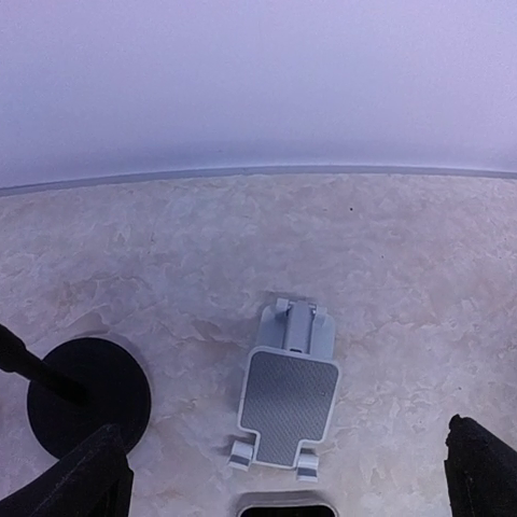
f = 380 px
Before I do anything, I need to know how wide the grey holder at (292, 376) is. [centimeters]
6.4
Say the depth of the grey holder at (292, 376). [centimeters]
25.0
